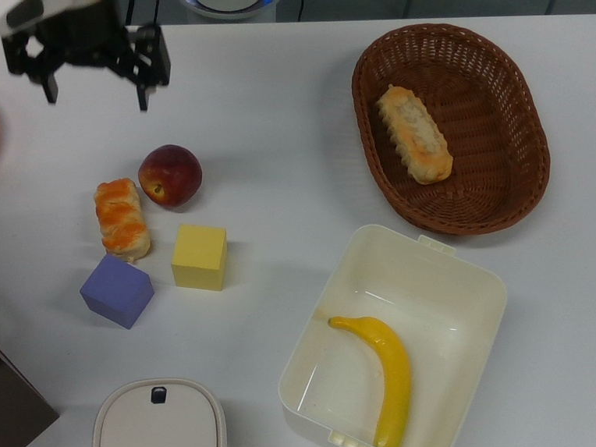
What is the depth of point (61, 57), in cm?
64.2
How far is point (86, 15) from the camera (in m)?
0.576
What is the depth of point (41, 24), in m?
0.589
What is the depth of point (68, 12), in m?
0.568
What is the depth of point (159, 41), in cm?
65.4
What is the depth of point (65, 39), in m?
0.594
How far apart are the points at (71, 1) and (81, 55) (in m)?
0.102
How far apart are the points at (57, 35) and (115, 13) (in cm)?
5.5
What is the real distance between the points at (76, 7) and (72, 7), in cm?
0.3
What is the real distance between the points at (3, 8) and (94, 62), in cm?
13.2
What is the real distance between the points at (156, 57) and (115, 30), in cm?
4.5
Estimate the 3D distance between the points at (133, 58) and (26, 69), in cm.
10.5
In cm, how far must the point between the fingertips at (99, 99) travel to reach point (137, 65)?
6.6
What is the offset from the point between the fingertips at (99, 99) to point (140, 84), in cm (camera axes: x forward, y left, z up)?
-4.3, -5.2, 0.3
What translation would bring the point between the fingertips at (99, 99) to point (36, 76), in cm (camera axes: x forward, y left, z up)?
-4.9, 4.9, 1.0
